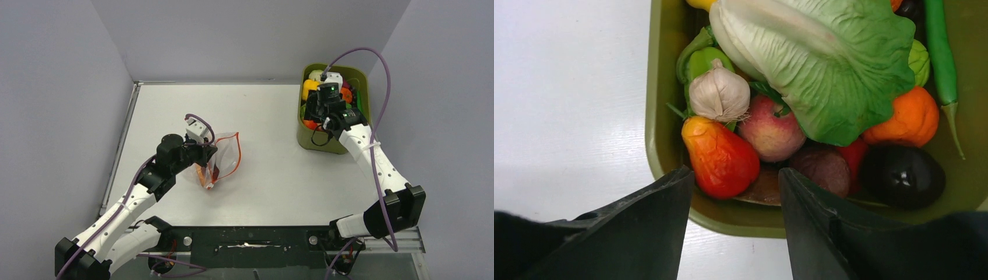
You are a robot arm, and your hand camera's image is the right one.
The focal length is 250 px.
how far left-right is the tub located at (659,87) relative to the hand
[cm]

left: 5.8 cm

Going 3.2 cm along the direction the fingers point: short of the tub located at (659,87) still?

yes

